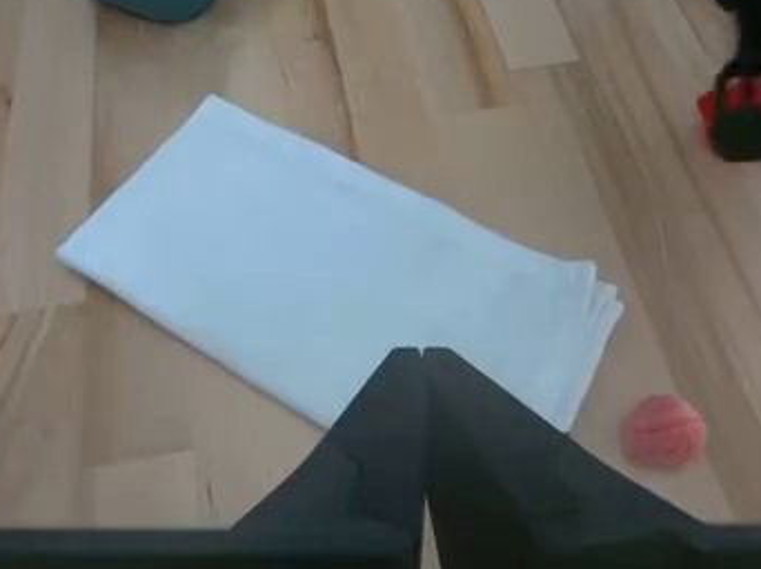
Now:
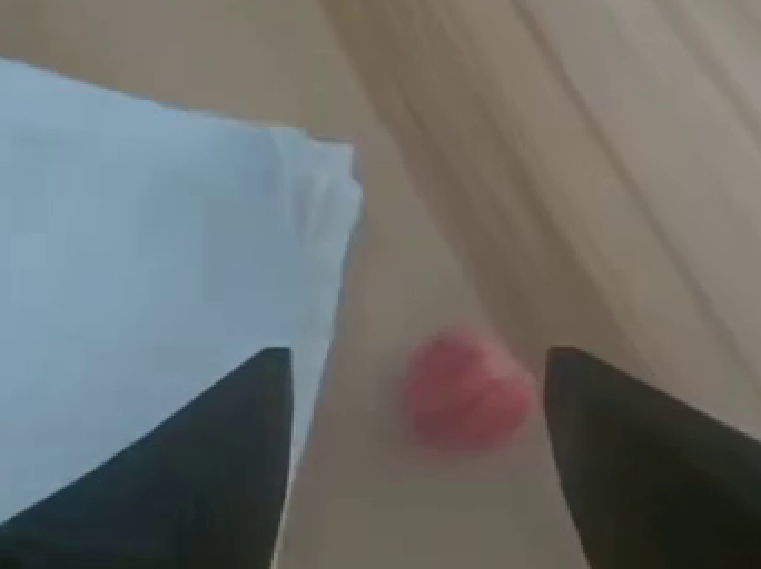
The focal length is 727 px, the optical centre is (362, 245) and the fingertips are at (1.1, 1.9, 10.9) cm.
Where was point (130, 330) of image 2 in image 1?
[480, 348]
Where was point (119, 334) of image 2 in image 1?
[473, 348]
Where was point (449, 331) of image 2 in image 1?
[658, 394]
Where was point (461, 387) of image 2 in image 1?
[663, 418]
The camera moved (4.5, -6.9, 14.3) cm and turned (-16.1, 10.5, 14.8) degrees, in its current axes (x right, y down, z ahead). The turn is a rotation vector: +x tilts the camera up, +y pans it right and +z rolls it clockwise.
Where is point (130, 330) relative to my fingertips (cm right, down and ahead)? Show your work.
In image 1: (480, 348)
Lens distortion: small
With the camera's turn undone = (480, 348) rotated by (16.1, -10.5, -14.8) degrees = (342, 128)
Disparity in x = 342 - 130 = 212 px
Pixels from centre = 342 - 362 = -20 px
Depth = (focal length * move right - pixels from centre * move ahead) / disparity = (727 * 4.5 - (-20) * 14.3) / 212 = (3271.5 - (-286)) / 212 = 3557.5 / 212 = 16.8 cm
Right of the camera = (x - centre x) * depth / focal length = (130 - 362) * 16.8 / 727 = -5.4 cm
Down from the camera = (y - centre y) * depth / focal length = (330 - 245) * 16.8 / 727 = 2.0 cm
From the fingertips = (right, down, depth) - fingertips = (-5.4, 2.0, 16.8) - (1.1, 1.9, 10.9) = (-6.5, 0.1, 5.9) cm
Between the fingers? no
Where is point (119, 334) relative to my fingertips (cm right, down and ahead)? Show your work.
In image 1: (473, 348)
Lens distortion: small
With the camera's turn undone = (473, 348) rotated by (16.1, -10.5, -14.8) degrees = (336, 130)
Disparity in x = 336 - 119 = 217 px
Pixels from centre = 336 - 362 = -26 px
Depth = (focal length * move right - pixels from centre * move ahead) / disparity = (727 * 4.5 - (-26) * 14.3) / 217 = (3271.5 - (-371.8)) / 217 = 3643.3 / 217 = 16.8 cm
Right of the camera = (x - centre x) * depth / focal length = (119 - 362) * 16.8 / 727 = -5.6 cm
Down from the camera = (y - centre y) * depth / focal length = (334 - 245) * 16.8 / 727 = 2.1 cm
From the fingertips = (right, down, depth) - fingertips = (-5.6, 2.1, 16.8) - (1.1, 1.9, 10.9) = (-6.7, 0.2, 5.9) cm
Between the fingers? no
